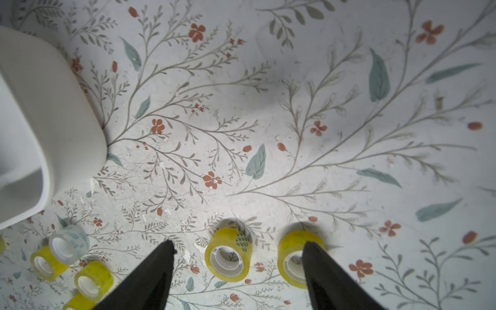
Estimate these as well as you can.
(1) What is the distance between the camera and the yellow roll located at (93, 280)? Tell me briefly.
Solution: Measured from the camera, the yellow roll located at (93, 280) is 24 cm away.
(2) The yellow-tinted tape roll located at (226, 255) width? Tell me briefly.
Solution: The yellow-tinted tape roll located at (226, 255) is roughly 5 cm across.
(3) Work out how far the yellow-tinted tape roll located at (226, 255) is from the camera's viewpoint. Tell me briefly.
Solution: The camera sees the yellow-tinted tape roll located at (226, 255) at a depth of 20 cm.
